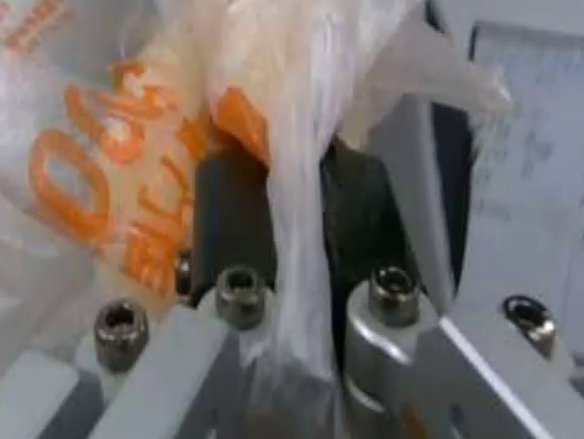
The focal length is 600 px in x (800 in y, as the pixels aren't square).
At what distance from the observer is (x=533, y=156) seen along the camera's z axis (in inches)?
100.96

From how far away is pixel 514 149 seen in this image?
257.0cm

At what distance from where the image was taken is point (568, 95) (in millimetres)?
2536

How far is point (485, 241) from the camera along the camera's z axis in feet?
8.55

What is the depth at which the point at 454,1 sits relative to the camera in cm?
265.7

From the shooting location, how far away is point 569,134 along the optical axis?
2544 millimetres

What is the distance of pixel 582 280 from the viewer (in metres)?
2.58
